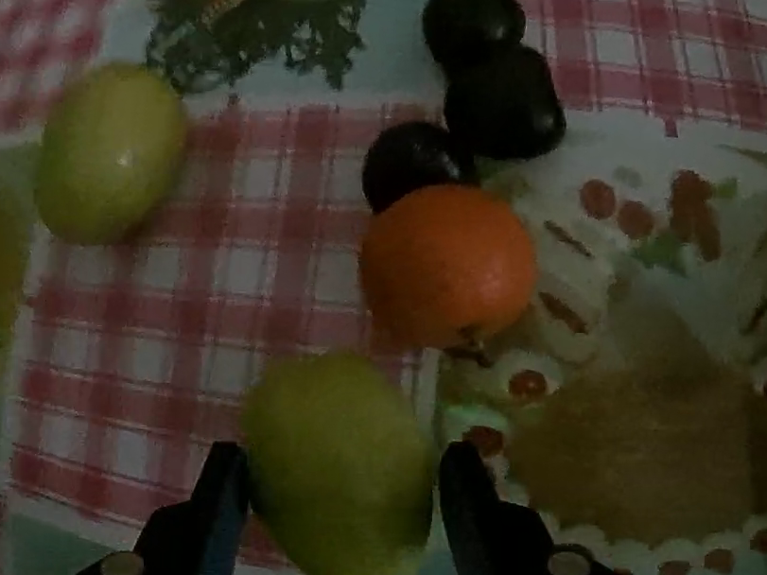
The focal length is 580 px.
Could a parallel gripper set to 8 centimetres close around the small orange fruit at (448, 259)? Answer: yes
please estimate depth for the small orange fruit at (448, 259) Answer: The range from the camera to the small orange fruit at (448, 259) is 10.7 centimetres.
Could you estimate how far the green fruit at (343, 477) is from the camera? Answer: Looking through the camera, the green fruit at (343, 477) is about 9.6 centimetres away.
